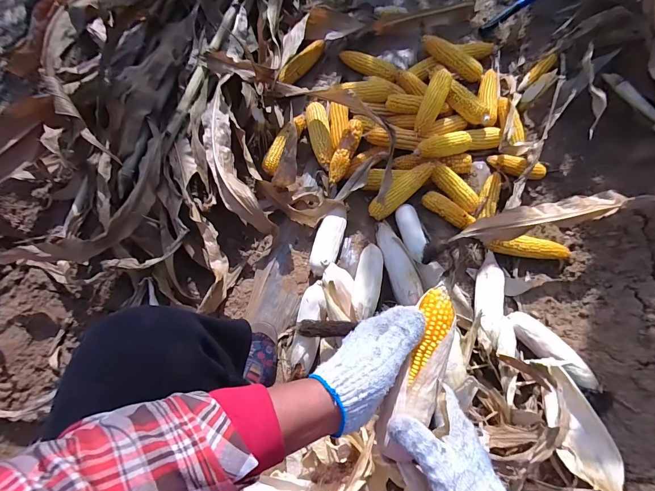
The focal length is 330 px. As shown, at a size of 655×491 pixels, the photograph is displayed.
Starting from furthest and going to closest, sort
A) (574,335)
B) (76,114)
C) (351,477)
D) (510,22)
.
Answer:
1. (510,22)
2. (574,335)
3. (76,114)
4. (351,477)

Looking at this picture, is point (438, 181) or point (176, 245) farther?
point (438, 181)

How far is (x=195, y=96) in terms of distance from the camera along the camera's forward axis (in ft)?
2.75

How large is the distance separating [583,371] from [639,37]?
0.76 m

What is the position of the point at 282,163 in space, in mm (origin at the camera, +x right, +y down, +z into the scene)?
(-91, -168, 685)

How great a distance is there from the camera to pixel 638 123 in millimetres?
813

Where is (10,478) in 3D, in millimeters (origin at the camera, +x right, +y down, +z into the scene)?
(-194, 143, 205)

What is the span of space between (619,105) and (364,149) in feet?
2.16

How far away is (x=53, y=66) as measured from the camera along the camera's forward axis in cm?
66.0

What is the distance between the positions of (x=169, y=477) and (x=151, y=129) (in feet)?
2.56

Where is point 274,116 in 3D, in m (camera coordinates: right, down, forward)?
(-0.153, -0.372, 0.962)

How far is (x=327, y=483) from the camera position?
555 mm

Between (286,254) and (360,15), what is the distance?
0.81 meters

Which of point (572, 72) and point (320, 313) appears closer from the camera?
point (320, 313)

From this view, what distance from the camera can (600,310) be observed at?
73.5cm

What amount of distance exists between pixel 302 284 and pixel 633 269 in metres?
0.74

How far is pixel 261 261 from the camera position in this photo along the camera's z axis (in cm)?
81.0

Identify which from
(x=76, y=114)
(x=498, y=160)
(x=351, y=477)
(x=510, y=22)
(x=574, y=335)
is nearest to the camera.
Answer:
(x=351, y=477)

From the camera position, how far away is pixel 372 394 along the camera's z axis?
0.28 m

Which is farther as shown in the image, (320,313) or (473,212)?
(473,212)

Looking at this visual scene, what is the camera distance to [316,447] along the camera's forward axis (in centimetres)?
62.1

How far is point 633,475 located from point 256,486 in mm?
680

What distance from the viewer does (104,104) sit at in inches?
29.43
